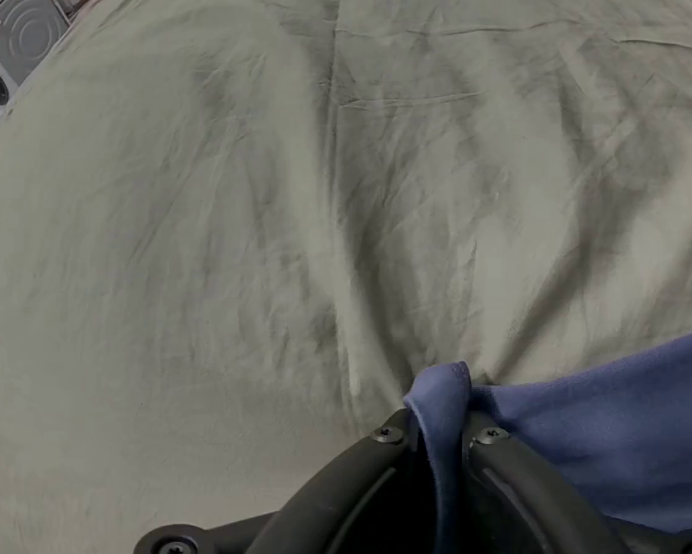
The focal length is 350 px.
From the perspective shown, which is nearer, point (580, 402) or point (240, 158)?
point (580, 402)

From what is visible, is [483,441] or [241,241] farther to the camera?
[241,241]

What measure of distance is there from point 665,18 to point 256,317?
30.5cm

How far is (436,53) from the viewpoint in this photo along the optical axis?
143 millimetres

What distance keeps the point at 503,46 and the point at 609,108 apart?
6.2 centimetres

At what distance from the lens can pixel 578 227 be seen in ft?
0.317

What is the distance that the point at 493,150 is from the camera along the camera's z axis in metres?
0.115

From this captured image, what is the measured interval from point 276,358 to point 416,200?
0.071 m

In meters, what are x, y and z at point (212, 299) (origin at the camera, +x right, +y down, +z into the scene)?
(-0.050, 0.008, 0.127)

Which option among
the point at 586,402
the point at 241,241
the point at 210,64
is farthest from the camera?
the point at 210,64

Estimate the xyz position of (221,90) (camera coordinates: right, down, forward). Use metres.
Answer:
(-0.074, -0.098, 0.173)

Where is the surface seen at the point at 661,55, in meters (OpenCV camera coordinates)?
(0.166, -0.127, 0.113)

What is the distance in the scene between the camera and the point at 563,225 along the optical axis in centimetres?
9.8

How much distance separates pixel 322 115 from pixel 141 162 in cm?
10.7

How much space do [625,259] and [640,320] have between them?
0.069 feet

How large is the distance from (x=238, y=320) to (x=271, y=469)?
2.02 inches

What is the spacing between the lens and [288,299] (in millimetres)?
120

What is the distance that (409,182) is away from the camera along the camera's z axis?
4.67 inches

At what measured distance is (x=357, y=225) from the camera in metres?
0.119

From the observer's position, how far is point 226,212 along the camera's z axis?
0.137m

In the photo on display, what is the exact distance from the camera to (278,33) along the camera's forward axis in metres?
0.185

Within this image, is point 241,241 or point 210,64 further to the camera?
point 210,64

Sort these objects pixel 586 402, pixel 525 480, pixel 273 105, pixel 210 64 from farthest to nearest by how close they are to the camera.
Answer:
pixel 210 64 → pixel 273 105 → pixel 586 402 → pixel 525 480
